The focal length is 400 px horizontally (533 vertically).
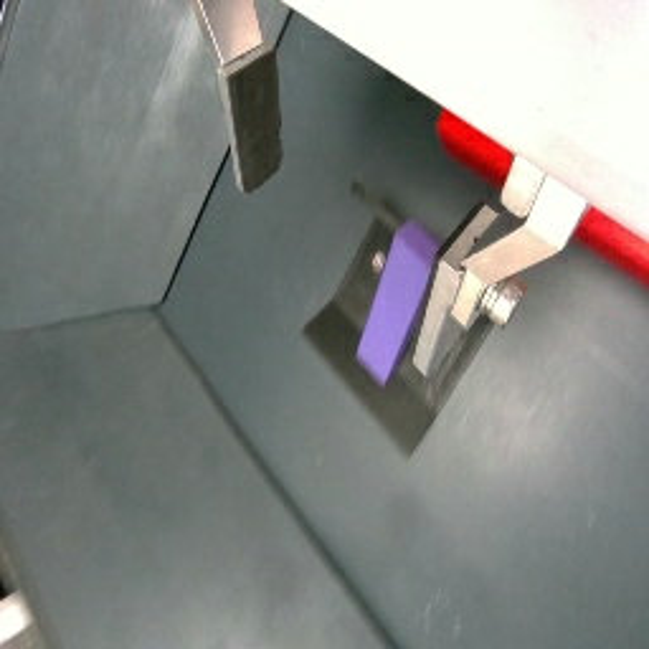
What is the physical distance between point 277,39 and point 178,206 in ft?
0.545

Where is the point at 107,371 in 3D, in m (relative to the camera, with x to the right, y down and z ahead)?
(-0.231, 0.039, 0.433)

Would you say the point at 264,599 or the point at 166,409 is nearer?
the point at 264,599

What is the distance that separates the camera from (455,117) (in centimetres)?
27.8

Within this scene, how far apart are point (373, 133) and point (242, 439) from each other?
0.265 meters

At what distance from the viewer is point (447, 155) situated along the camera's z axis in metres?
0.327

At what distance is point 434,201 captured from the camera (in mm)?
332

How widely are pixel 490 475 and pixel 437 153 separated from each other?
0.664ft

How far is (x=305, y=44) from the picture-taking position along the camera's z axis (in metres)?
0.383

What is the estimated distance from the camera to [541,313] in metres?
0.298

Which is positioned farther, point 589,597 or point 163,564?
point 163,564

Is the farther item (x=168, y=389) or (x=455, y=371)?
(x=168, y=389)

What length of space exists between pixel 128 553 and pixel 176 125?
12.34 inches

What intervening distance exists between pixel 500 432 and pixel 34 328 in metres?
0.493

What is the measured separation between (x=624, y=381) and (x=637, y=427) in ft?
0.081

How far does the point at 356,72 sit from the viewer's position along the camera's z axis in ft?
1.186

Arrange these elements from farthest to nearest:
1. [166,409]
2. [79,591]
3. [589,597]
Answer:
[166,409] → [79,591] → [589,597]

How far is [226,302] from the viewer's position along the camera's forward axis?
0.428m

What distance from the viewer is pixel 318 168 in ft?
1.242

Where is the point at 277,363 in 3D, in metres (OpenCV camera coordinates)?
(-0.040, 0.030, 0.401)

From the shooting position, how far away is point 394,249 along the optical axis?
26.9cm

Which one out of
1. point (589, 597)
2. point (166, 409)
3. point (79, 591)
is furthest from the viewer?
point (166, 409)

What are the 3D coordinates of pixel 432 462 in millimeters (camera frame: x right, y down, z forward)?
(97, 88, 334)
